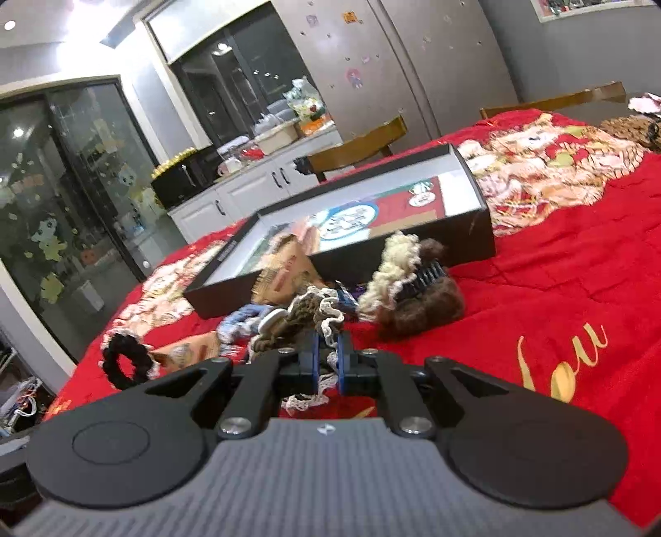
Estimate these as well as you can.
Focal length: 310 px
### Camera-to-point at (83, 264) range, in centimeters? Digits only.
137.7

### Tell me the distance between the camera and the point at (423, 62). Measure in centimeters. Digits only.
111.8

### What's the camera depth reading for the point at (309, 369), in centimeters? Digits only.
9.3

### depth from camera for the point at (486, 53)
Measure in centimeters. Digits only.
104.0

### How distant is the point at (320, 34) from the point at (79, 241), in centimeters? Digits only.
170.7

### Out of the point at (320, 34) and the point at (79, 241), which is closer in?
point at (320, 34)

### The point at (505, 75) is how far from the camera, in centimeters? Digits only.
107.8

